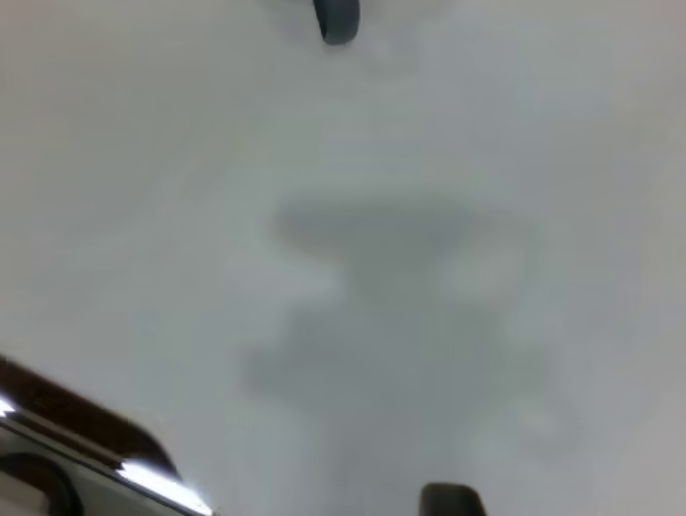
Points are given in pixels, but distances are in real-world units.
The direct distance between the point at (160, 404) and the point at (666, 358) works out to 295 millimeters.
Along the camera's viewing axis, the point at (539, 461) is 542 millimeters out.
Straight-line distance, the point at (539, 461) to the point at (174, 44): 318 millimeters.
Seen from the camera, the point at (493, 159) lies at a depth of 537 millimeters.
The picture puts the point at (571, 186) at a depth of 541 millimeters.
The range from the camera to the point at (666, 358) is 547 millimeters.
